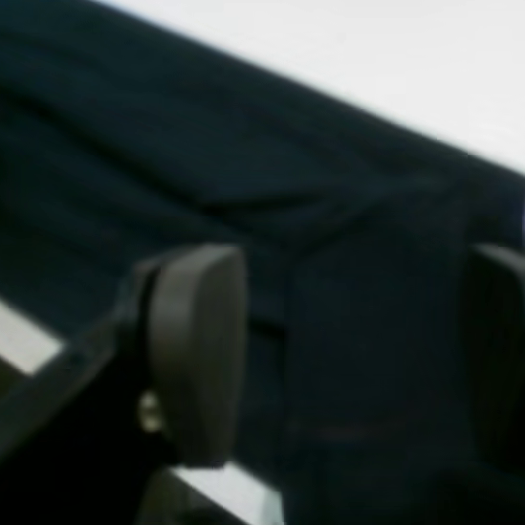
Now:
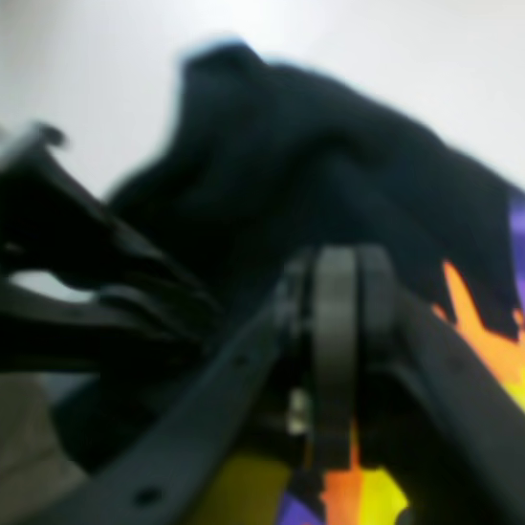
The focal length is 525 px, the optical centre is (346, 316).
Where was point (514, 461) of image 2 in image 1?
on the gripper
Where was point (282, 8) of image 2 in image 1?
out of view
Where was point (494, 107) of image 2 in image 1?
out of view
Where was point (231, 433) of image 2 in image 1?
on the gripper
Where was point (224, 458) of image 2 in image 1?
on the gripper
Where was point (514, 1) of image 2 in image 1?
out of view
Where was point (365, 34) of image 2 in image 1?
out of view
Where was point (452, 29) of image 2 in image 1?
out of view
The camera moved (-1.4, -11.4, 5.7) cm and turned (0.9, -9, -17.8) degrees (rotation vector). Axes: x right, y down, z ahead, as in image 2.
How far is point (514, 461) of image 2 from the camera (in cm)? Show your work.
Same point in image 1: it moves with the camera, so can't triangulate
Depth ~ 6.3 cm
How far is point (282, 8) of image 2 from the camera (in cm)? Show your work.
Same point in image 1: out of view, so can't triangulate
Depth ~ 35.5 cm
